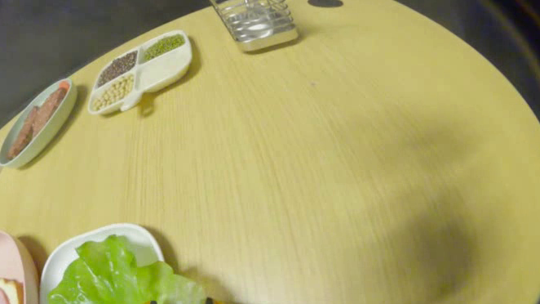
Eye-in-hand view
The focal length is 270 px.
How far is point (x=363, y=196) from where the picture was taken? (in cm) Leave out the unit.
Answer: 16.5
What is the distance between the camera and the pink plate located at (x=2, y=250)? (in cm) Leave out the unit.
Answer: 18.1
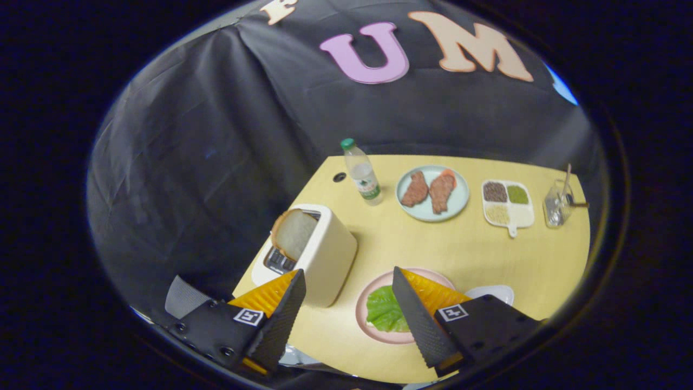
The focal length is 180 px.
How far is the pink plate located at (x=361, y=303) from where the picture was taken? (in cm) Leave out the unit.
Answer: 32.2
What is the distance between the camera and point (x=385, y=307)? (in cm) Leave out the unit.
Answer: 29.5
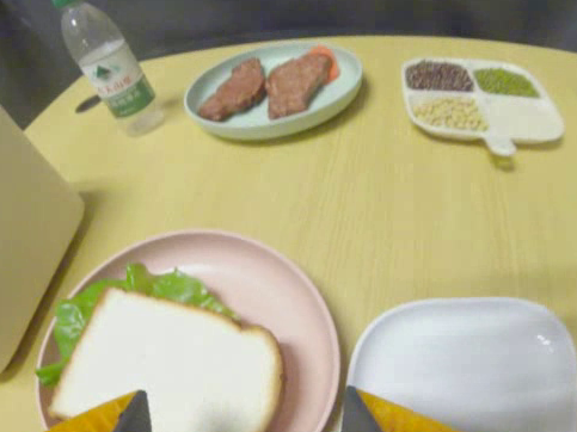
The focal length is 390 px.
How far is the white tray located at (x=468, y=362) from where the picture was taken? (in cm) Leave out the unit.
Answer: 19.6
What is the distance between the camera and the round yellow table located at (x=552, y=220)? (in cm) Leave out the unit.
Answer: 26.5
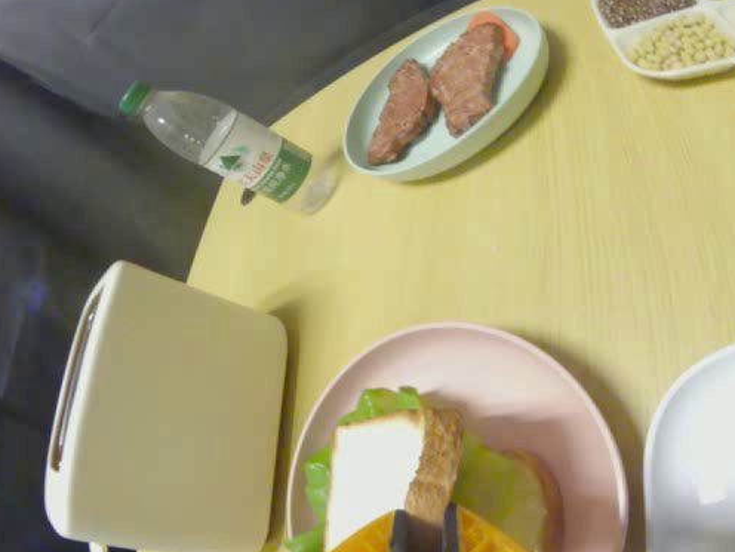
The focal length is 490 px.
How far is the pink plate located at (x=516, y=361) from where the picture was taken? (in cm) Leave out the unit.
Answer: 22.4
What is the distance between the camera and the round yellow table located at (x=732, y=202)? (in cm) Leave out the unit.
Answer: 19.1
